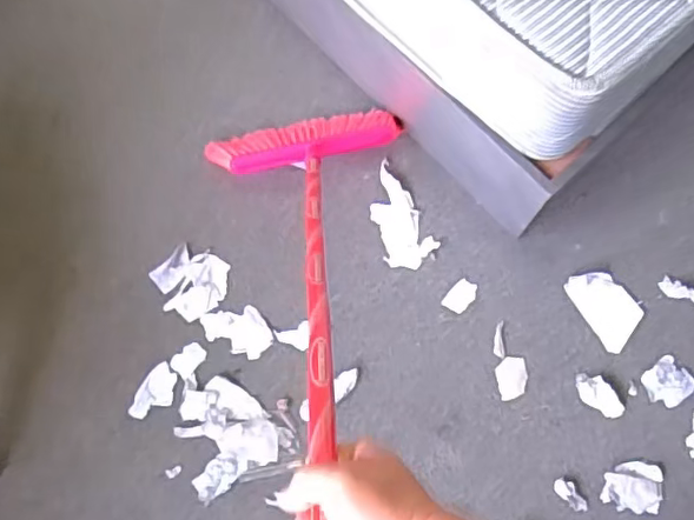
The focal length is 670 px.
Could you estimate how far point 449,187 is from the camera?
3.906 ft

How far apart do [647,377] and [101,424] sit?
35.44 inches

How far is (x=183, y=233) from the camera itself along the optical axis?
1178 millimetres

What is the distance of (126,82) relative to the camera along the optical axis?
128.1cm

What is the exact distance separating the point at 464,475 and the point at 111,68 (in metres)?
0.985

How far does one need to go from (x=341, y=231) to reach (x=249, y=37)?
441mm

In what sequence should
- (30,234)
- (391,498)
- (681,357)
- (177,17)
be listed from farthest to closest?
(177,17) → (30,234) → (681,357) → (391,498)

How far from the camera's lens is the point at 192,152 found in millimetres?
1222

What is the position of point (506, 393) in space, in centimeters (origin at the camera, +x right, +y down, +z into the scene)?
(26.3, 22.1, 109.4)

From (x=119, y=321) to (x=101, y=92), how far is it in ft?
1.450

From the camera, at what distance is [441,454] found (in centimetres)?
109.1

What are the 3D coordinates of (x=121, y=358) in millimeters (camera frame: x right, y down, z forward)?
(-376, 165, 1135)

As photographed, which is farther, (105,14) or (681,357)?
(105,14)

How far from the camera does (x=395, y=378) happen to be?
1.116 m

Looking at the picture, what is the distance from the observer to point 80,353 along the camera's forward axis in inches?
45.16

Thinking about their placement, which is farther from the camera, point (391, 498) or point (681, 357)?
point (681, 357)

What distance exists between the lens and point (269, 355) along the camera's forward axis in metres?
1.125

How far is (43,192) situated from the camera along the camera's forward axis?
1208 mm

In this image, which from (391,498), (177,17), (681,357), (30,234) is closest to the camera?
(391,498)

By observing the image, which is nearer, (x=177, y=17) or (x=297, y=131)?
(x=297, y=131)

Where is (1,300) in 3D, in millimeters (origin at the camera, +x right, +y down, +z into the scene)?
(-589, 69, 1169)

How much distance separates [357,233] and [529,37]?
49.7 cm

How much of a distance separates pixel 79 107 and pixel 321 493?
3.440ft
